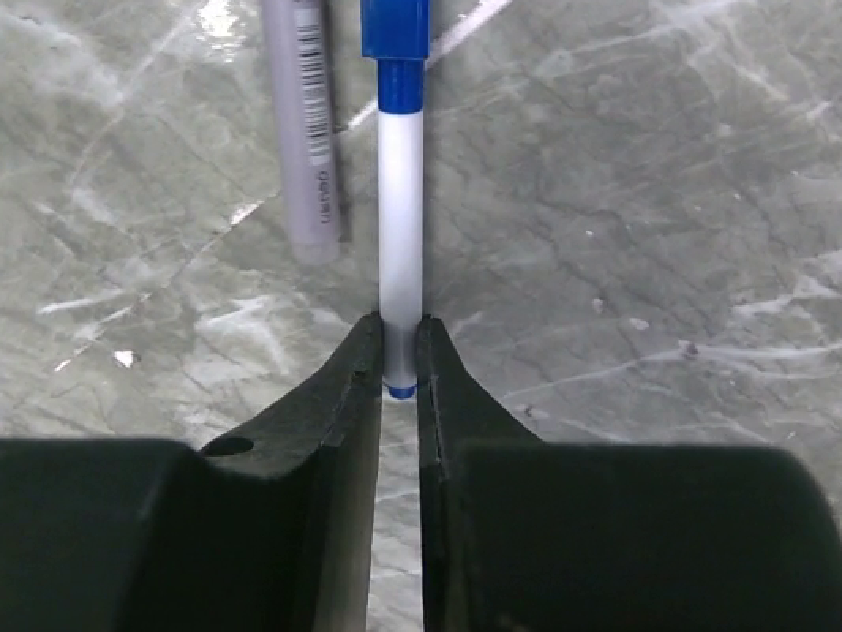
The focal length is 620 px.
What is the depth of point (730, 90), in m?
0.121
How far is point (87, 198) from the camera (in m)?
0.139
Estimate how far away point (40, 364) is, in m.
0.163
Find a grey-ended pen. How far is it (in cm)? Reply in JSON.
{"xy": [310, 169], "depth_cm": 12.4}
